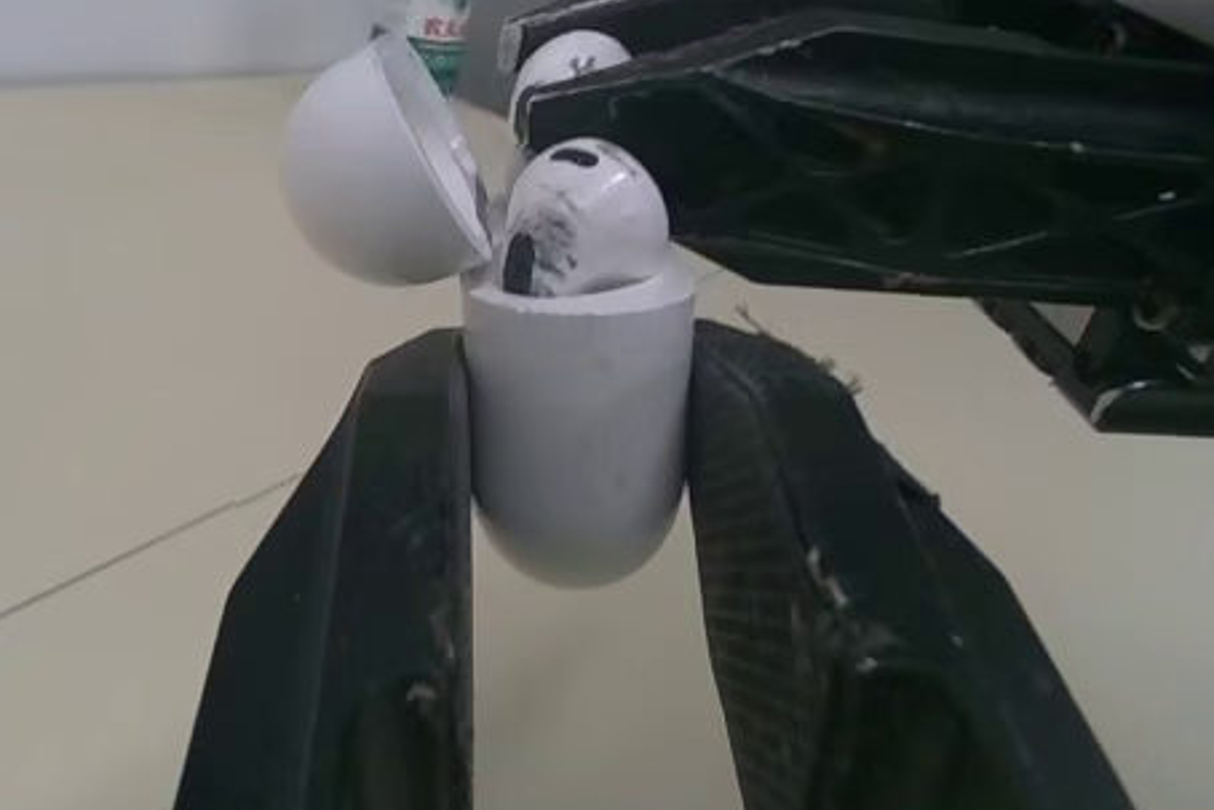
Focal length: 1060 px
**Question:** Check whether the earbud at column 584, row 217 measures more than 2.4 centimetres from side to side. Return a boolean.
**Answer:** False

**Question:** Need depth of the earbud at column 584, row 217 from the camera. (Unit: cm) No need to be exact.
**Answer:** 8 centimetres

